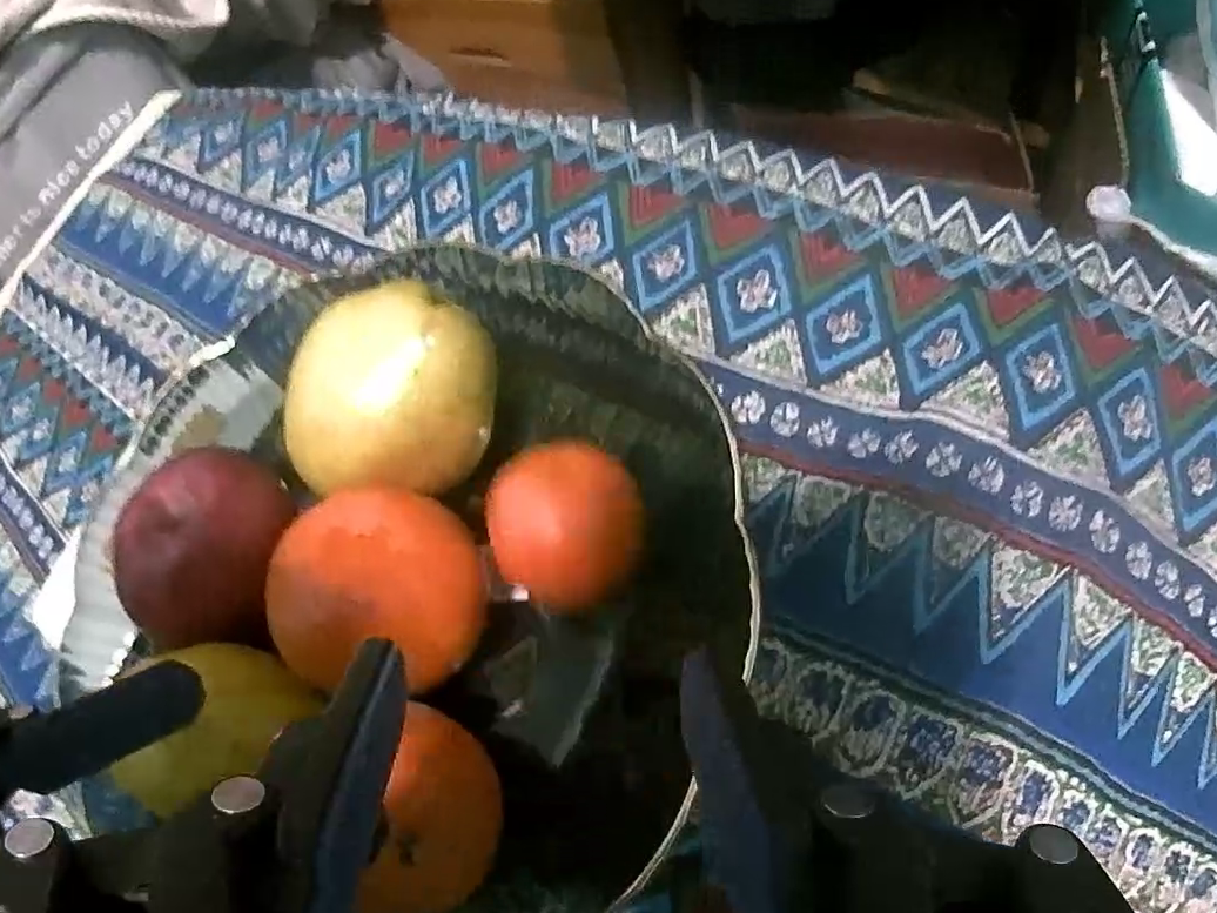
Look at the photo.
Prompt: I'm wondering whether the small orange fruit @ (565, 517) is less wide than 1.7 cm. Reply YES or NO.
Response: NO

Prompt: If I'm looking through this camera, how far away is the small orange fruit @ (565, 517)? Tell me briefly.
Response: Roughly 18.8 cm.

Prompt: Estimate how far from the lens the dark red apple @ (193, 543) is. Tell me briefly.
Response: The camera is 21.2 cm from the dark red apple @ (193, 543).

